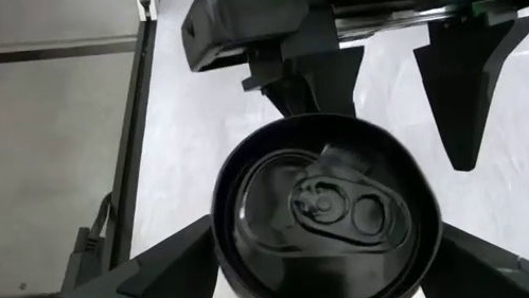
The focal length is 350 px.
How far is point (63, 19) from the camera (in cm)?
176.5
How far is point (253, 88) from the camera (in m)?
0.156
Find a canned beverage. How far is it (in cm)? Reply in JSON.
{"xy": [325, 214], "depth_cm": 9.0}
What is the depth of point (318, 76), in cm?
13.2
